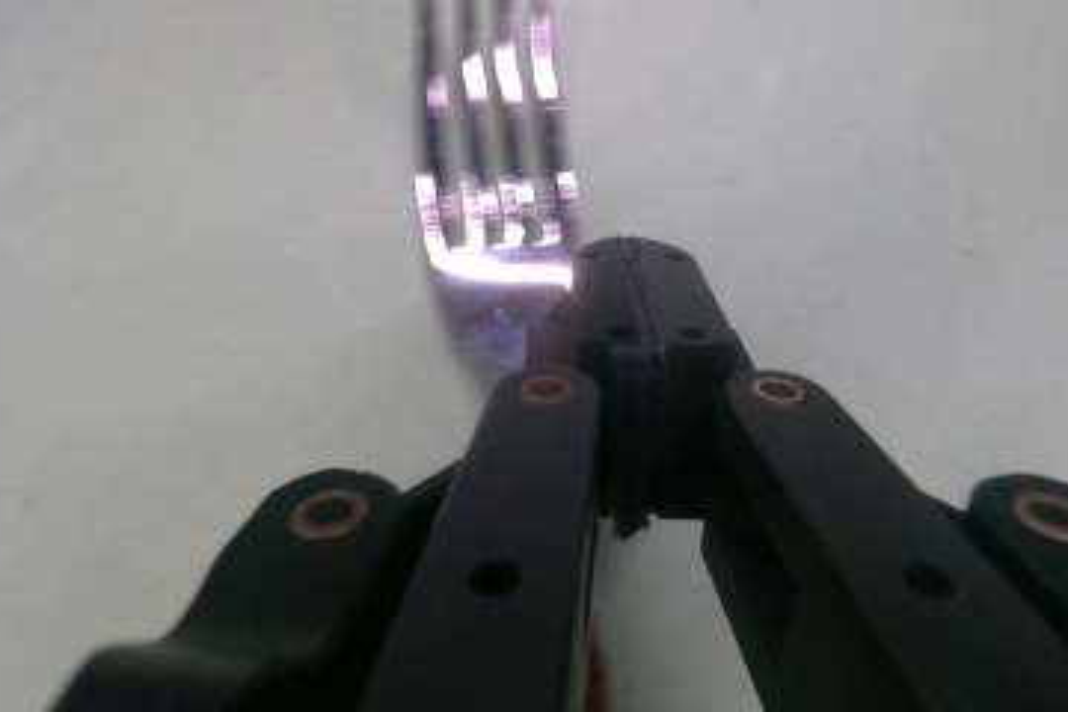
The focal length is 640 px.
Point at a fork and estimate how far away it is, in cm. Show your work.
Location: (496, 179)
Endpoints: (416, 191), (577, 191)
Apparent span = 577 - 416 = 161 px
Real span ~ 2.6 cm
Distance from the camera = focal length * real span / apparent span = 640 * 2.6 / 161 = 10.3 cm
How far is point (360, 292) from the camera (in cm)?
10.0
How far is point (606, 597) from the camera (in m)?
0.105
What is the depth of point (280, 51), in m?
0.099
